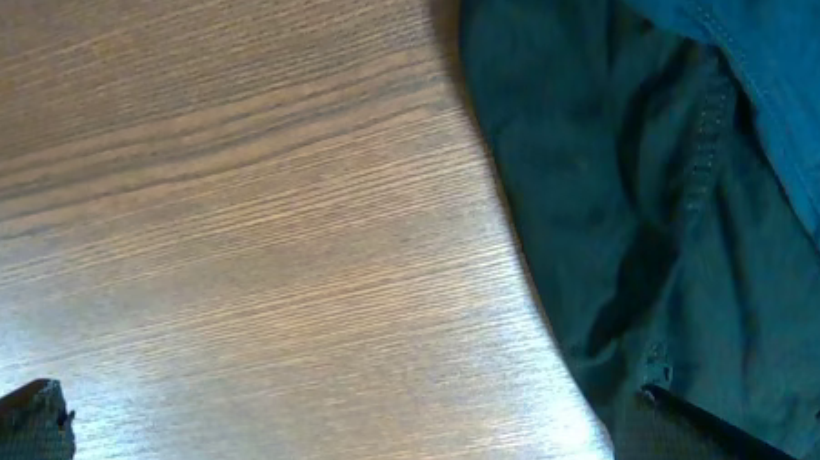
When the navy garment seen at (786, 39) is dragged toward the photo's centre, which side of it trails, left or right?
right
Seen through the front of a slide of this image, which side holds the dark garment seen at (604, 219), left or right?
right
